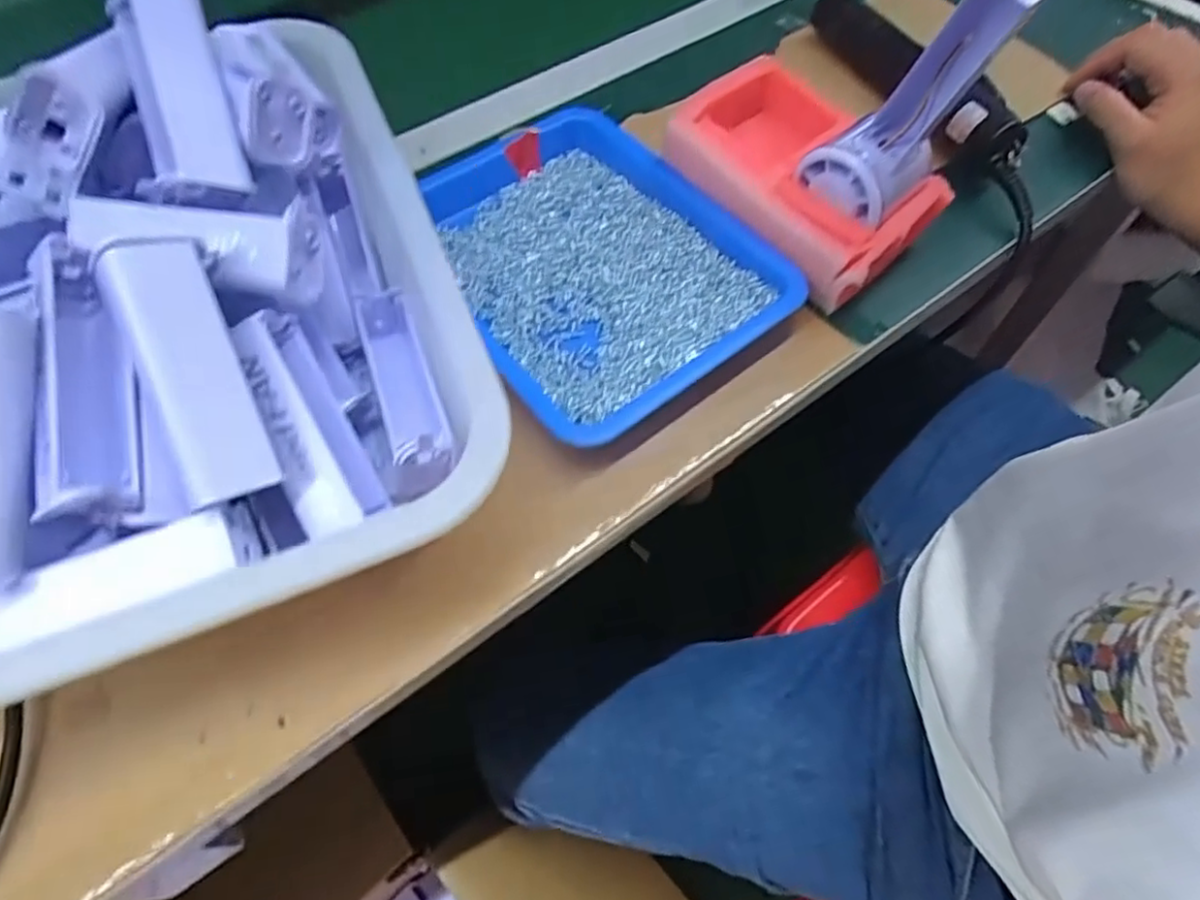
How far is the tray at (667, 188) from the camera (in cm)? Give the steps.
Opposite edges: (488, 145), (670, 401)
Actual span ~ 18.7 cm
Span in pixels = sqrt((670 - 488)**2 + (401 - 145)**2) = 314 px
Focal length ~ 670 px
Distance = focal length * actual span / span in pixels = 670 * 18.7 / 314 = 39.9 cm
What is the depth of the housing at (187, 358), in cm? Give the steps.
Opposite edges: (137, 242), (239, 497)
Actual span ~ 10.4 cm
Span in pixels = sqrt((239 - 137)**2 + (497 - 242)**2) = 275 px
Distance = focal length * actual span / span in pixels = 670 * 10.4 / 275 = 25.3 cm
